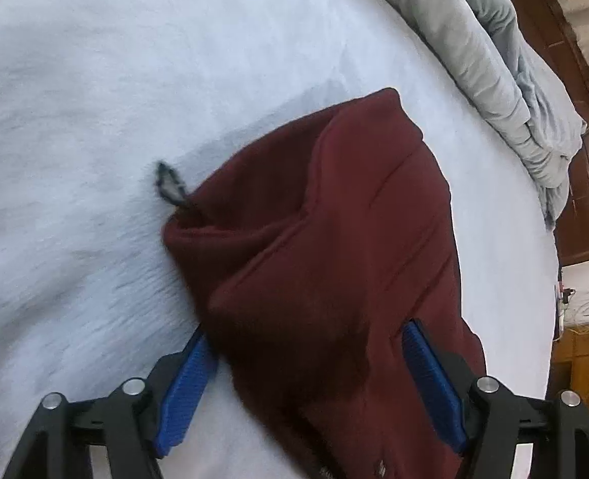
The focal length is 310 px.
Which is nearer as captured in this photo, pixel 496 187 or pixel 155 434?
pixel 155 434

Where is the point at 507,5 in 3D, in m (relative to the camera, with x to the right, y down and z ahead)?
(0.555, -0.627, 0.503)

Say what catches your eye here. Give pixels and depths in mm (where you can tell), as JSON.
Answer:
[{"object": "pale blue bed", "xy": [83, 73]}, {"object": "rumpled grey duvet", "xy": [479, 27], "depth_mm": 364}, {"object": "maroon pants", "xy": [337, 281]}]

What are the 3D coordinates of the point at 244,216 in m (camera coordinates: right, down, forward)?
(-0.020, -0.009, 0.124)

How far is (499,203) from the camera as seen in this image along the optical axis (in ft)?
1.600

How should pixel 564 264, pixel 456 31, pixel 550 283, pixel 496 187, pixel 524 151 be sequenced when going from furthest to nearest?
1. pixel 564 264
2. pixel 550 283
3. pixel 524 151
4. pixel 496 187
5. pixel 456 31

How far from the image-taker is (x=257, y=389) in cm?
11.9

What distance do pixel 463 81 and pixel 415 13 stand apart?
0.646 ft

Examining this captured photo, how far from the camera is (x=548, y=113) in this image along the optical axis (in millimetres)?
721

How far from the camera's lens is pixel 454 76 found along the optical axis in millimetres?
491

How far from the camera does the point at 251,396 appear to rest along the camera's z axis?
120mm

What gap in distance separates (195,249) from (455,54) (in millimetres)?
560

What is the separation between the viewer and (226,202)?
4.85 inches

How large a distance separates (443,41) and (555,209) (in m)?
1.225

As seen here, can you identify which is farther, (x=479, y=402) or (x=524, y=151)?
(x=524, y=151)

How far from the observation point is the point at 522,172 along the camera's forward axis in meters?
0.867

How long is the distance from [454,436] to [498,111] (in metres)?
0.745

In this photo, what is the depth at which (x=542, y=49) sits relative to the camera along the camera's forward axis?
103.0cm
